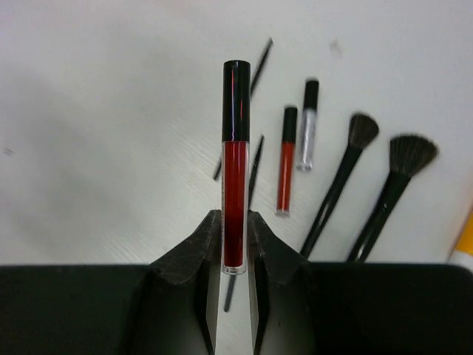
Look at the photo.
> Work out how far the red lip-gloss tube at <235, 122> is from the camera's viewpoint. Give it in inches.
5.6 in
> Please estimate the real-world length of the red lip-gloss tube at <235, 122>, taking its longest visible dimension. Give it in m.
0.105 m
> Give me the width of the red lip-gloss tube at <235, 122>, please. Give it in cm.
1.3 cm
